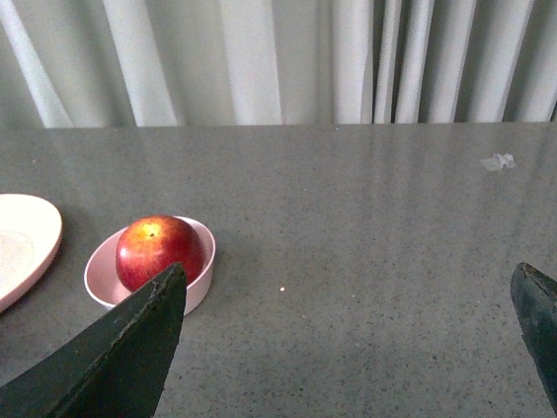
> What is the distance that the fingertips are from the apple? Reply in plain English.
roughly 11.1 in
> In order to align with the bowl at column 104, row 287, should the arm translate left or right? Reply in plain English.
I'd say left.
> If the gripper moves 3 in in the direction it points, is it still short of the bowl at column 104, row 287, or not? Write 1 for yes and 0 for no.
1
